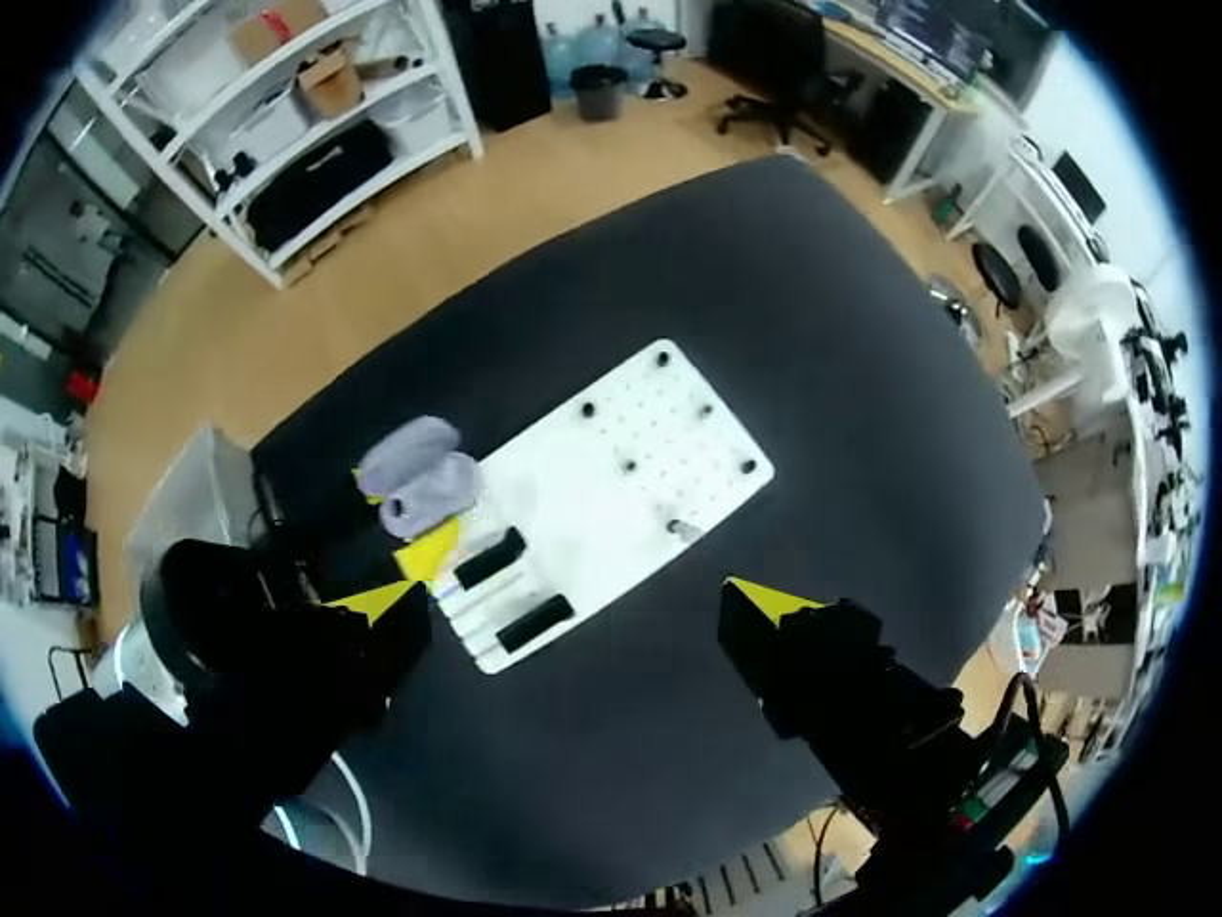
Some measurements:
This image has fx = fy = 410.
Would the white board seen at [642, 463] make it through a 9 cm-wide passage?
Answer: no
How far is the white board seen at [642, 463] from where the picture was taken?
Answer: 332 mm
